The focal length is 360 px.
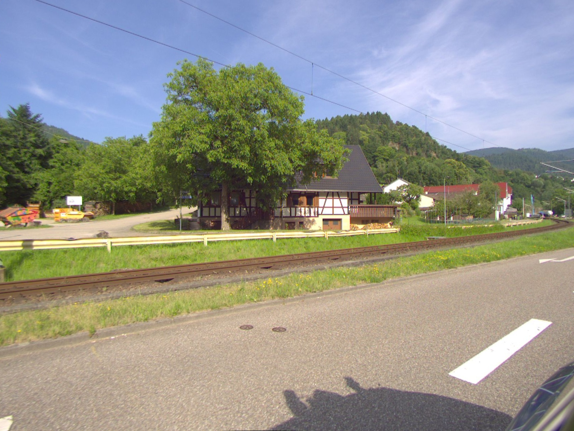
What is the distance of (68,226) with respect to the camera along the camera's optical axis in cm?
3358

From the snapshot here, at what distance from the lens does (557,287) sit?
313 inches

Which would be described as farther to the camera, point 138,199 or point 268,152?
point 138,199

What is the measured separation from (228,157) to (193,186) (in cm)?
721

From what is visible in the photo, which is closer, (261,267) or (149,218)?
(261,267)

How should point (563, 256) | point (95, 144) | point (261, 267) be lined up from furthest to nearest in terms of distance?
point (95, 144)
point (563, 256)
point (261, 267)

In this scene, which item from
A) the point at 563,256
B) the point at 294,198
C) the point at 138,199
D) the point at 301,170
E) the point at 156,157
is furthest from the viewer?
the point at 138,199

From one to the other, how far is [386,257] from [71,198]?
1679 inches

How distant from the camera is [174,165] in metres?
24.1

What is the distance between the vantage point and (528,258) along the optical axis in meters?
13.8

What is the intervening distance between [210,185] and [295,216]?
10.5 meters

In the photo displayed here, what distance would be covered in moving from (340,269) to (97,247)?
363 inches

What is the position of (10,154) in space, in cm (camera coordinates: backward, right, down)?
(-5607, -4577, -970)

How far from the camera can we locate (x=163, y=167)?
22391 millimetres

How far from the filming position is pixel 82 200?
44756 mm

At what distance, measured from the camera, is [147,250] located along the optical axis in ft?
43.7

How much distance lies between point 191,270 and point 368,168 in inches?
1296

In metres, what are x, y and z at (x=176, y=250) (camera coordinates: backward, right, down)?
(-13.82, -4.36, 1.34)

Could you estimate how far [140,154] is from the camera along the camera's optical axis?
2573 centimetres

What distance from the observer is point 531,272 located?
10.1 m

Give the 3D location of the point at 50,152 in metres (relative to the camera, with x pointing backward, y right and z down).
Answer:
(-65.67, -45.57, -11.59)

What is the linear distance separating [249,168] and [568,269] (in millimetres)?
17779
